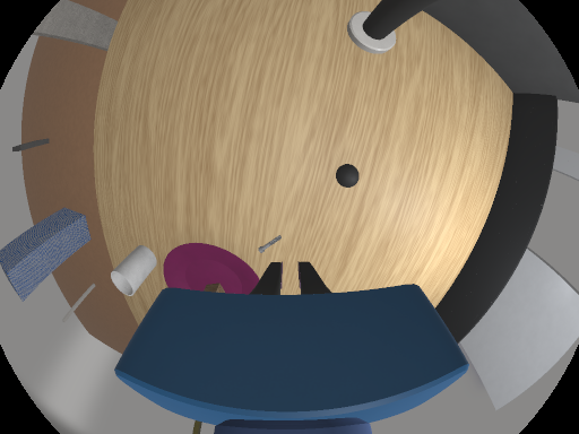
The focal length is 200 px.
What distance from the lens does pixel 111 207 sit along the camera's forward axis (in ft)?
1.129

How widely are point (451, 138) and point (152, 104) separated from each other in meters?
0.611

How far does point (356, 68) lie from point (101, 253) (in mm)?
2635

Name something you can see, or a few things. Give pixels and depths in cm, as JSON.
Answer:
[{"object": "mug", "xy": [134, 270], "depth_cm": 31.9}, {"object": "bolt", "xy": [268, 244], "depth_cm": 37.4}, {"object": "plate", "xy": [207, 269], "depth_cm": 40.6}, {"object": "ball", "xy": [347, 175], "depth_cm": 29.5}]

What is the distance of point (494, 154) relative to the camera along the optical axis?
0.301 metres

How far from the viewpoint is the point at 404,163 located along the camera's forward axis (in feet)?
1.059

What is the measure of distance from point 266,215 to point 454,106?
46.7 centimetres

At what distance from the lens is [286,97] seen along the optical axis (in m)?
0.279

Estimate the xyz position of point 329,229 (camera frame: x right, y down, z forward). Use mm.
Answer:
(78, 25, 375)

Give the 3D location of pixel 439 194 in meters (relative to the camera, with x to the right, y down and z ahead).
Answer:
(0.334, -0.049, 0.348)

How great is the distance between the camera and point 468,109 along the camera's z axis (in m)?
0.265

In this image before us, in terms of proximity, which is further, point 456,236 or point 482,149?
point 456,236

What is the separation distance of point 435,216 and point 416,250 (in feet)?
0.310

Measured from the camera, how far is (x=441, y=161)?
31.8 centimetres

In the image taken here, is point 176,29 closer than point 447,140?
Yes

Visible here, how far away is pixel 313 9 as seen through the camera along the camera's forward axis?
20.6cm

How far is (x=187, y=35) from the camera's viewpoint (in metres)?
0.215

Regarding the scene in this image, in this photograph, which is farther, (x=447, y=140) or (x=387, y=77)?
(x=447, y=140)
